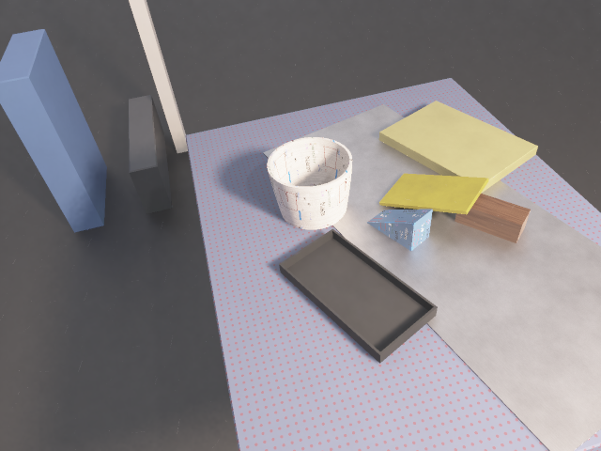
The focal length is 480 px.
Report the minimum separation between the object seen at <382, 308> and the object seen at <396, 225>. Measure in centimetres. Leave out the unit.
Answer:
6.2
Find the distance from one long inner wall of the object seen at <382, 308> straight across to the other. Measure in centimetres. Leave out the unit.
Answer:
10.0
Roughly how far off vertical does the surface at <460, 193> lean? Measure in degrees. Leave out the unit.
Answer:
73
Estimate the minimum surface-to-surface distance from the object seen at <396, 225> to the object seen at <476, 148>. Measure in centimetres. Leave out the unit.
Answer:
13.3
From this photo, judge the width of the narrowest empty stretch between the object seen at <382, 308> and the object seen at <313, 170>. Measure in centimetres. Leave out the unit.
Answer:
2.3
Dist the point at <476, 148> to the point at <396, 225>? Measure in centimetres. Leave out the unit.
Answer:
26.4
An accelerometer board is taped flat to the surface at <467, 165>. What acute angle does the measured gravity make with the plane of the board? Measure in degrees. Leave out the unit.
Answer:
90
